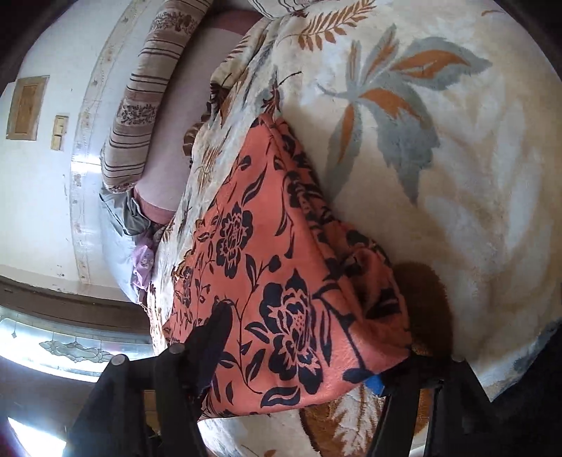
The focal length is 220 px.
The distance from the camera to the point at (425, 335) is 3 inches.
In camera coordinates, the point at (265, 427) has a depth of 6 inches.
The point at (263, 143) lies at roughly 7 inches from the camera.
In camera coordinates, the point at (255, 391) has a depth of 5 inches.
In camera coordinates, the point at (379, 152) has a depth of 4 inches.
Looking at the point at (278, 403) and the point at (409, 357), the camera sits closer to the point at (409, 357).
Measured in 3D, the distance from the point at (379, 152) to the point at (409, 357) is 4 inches.
